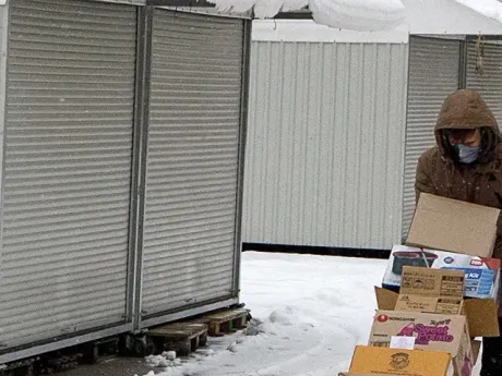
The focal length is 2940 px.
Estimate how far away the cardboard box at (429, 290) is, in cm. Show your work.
Edges: (400, 288), (463, 292)
Real span: about 30.0 cm
Span in the image = sqrt((463 - 400)^2 + (292 - 288)^2) = 63 px
Distance = focal length * real span / span in the image = 2940 * 30.0 / 63 = 1400.0 cm
